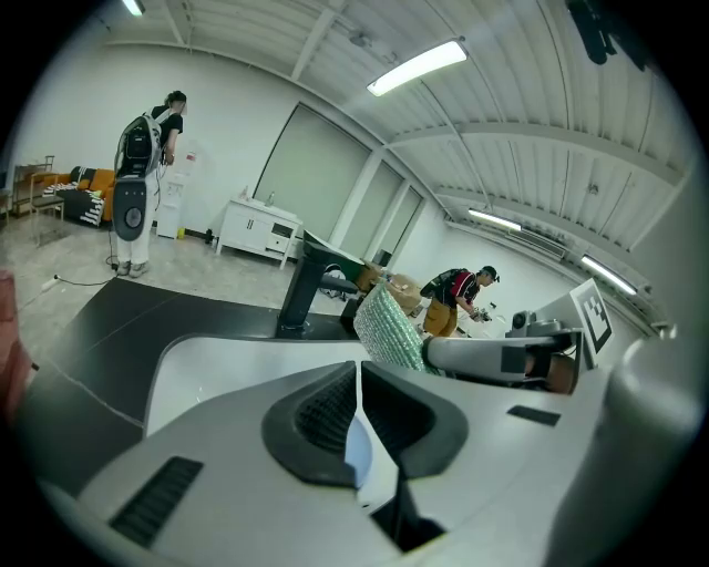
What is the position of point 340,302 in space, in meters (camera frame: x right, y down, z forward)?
(-0.198, 0.283, 2.278)

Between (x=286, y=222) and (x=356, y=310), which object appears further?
(x=286, y=222)

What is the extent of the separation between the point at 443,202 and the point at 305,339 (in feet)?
15.186

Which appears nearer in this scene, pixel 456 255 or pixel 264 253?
pixel 264 253

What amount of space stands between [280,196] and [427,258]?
3950mm

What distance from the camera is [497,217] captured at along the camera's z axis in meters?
2.381

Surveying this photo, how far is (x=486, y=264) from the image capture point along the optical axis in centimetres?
353.6

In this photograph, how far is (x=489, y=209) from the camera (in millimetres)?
2614

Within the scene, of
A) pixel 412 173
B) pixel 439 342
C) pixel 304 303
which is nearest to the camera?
pixel 439 342

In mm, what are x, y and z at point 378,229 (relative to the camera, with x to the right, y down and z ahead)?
(501, -1135, 3496)

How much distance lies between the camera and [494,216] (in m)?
2.431

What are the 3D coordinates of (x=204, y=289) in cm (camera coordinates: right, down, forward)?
(-133.6, 6.5, 119.0)

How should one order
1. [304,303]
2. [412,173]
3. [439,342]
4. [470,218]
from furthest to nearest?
[470,218] > [412,173] > [304,303] > [439,342]

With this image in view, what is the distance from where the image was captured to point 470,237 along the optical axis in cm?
393.8

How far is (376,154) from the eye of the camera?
8.602ft

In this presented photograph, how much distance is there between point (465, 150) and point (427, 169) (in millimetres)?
1478

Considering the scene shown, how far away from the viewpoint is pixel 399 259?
4.053 m

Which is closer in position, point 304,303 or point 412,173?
point 304,303

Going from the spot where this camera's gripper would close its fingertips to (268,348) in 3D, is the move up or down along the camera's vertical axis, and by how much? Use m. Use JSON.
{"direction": "down", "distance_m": 0.067}

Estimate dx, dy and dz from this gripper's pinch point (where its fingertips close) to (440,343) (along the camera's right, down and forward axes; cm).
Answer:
(5.8, -0.5, 0.8)

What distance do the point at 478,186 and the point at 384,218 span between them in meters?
1.943

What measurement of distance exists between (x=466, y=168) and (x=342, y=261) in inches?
103.02

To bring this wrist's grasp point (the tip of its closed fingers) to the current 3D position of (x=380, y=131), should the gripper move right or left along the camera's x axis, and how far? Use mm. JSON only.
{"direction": "right", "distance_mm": 411}

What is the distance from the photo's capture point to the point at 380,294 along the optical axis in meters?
0.136

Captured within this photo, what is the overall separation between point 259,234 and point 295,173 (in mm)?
1174

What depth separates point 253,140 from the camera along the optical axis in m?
1.705

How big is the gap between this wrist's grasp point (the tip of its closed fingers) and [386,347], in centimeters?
3.2
